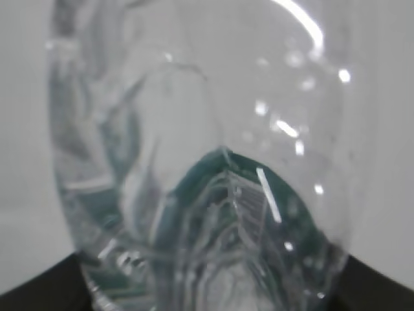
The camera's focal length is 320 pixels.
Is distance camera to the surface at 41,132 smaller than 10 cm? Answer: no
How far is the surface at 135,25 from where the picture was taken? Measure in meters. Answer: The camera is 0.28 m from the surface at 135,25.
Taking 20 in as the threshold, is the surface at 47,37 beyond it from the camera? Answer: no
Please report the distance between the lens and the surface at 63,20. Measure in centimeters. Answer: It's about 26 cm away.
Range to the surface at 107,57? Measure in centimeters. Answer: Roughly 27 cm.
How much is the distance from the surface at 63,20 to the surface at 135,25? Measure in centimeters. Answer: 6 cm or so.
